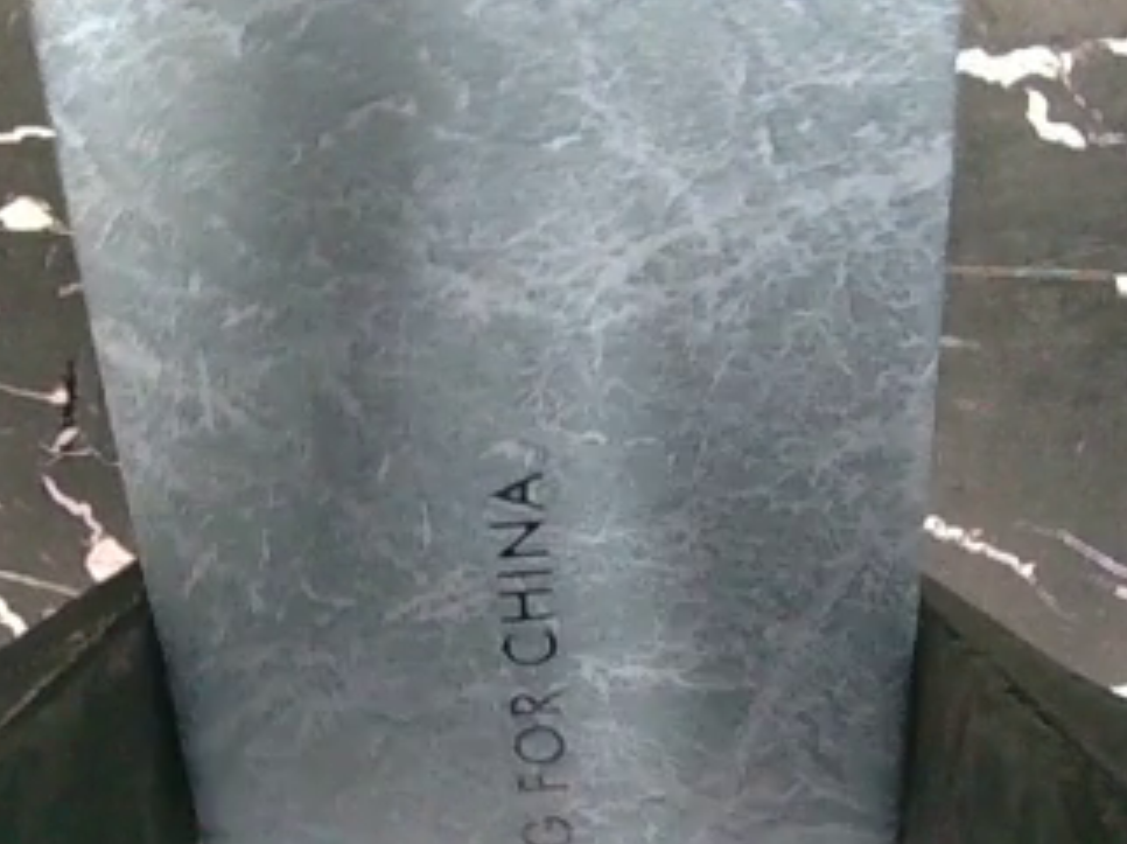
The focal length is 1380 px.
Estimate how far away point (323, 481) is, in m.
0.108
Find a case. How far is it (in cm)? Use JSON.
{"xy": [512, 264], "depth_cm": 10.1}
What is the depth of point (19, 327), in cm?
13.9
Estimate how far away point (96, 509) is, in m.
0.149
